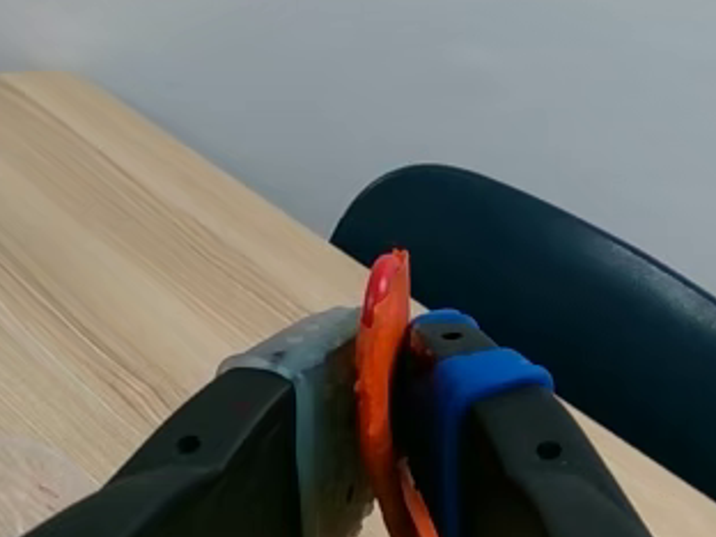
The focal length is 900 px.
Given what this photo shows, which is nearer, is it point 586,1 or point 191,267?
point 191,267

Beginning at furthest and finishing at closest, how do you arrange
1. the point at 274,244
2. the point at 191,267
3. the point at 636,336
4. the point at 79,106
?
the point at 79,106 → the point at 274,244 → the point at 191,267 → the point at 636,336

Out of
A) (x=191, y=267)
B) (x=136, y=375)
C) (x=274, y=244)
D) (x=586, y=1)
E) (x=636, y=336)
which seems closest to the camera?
(x=136, y=375)

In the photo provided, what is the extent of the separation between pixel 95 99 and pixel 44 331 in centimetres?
35.1

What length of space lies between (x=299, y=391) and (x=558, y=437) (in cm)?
3.1

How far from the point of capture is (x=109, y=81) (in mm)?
950

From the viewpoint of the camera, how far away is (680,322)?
0.630 m

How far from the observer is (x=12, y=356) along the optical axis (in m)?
0.582

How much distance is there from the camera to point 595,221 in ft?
3.694

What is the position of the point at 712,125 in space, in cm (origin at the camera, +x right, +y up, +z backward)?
(43.3, 17.7, -106.5)

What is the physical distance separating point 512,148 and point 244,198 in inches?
15.29

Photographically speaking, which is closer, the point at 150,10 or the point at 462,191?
the point at 462,191

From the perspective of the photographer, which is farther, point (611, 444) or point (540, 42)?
point (540, 42)

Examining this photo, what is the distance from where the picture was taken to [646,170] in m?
1.091

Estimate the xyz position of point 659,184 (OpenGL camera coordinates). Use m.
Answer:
(0.380, 0.107, -1.106)

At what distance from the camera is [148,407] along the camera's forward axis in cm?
56.1

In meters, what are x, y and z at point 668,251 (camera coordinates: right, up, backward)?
(0.417, 0.024, -1.170)

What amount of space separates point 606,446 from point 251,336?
255mm

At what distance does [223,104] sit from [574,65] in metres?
0.385

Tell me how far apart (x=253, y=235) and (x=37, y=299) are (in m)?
0.177

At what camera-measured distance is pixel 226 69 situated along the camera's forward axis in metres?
0.957

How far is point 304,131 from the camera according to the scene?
100.5 cm

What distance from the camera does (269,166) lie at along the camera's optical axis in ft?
3.355
